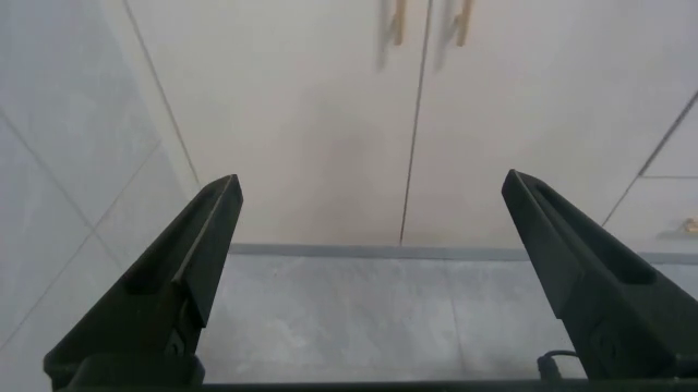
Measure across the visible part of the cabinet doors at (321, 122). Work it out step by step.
Physical span ≈ 37.6 cm
Opposite edges: (177, 122), (413, 122)
Span in the image = 413 − 177 = 236 px
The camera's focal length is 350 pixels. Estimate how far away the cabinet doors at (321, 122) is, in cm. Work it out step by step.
Distance from the camera = focal length × physical span ÷ span in the image = 350 × 37.6 ÷ 236 = 55.8 cm
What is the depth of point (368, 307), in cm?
77.2
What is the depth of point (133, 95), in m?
0.510
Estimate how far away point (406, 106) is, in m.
0.537
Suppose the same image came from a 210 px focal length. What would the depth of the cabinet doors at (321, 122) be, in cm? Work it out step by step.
Distance from the camera = focal length × physical span ÷ span in the image = 210 × 37.6 ÷ 236 = 33.5 cm
